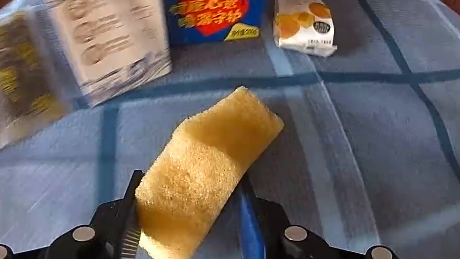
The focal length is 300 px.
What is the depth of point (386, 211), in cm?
11.6
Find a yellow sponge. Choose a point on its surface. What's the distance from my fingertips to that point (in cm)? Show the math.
Where the fingertips would meet: pixel (187, 182), depth ≈ 13.1 cm
Yellow sponge: pixel (186, 187), depth ≈ 9.9 cm
Forward = object depth - fingertip depth = 9.9 - 13.1 = -3.2 cm
Right of the fingertips ≈ 0.0 cm
Down from the fingertips ≈ -0.7 cm
Straight-line distance = sqrt(forward^2 + right^2 + down^2) = sqrt((-3.2)^2 + 0.0^2 + (-0.7)^2) = 3.3 cm
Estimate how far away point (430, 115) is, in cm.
14.7
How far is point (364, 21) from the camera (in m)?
0.202
